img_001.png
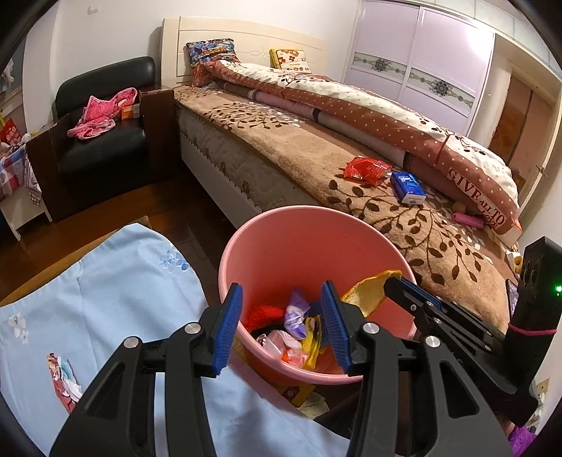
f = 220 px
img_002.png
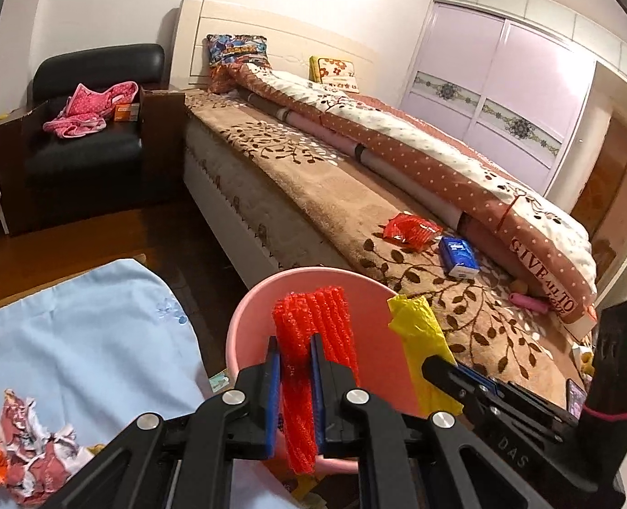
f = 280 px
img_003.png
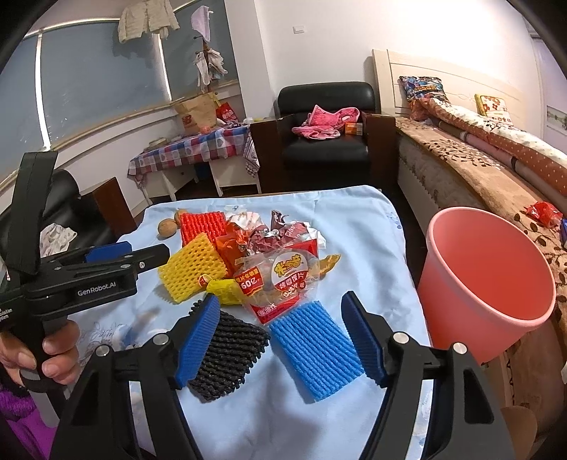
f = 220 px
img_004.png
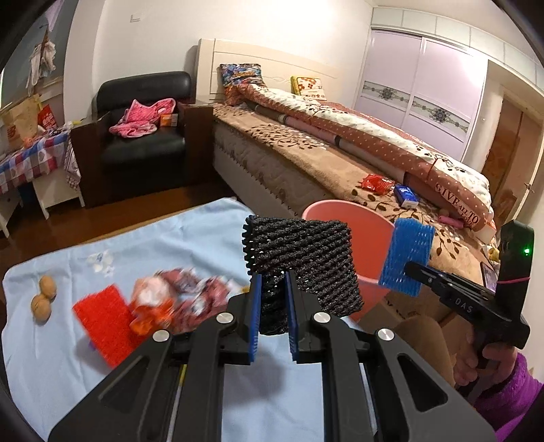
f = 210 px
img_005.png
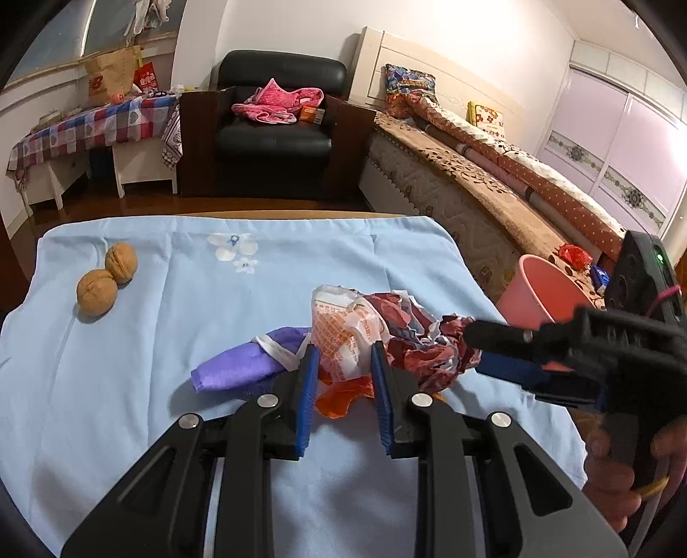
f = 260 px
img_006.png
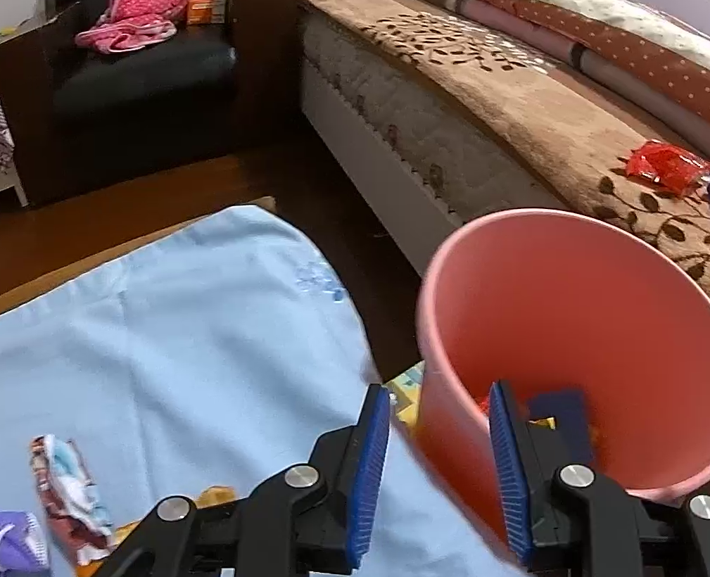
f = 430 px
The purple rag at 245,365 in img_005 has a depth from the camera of 13.3cm.
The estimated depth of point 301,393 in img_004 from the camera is 16.7cm.
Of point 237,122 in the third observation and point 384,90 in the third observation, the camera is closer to point 384,90 in the third observation.
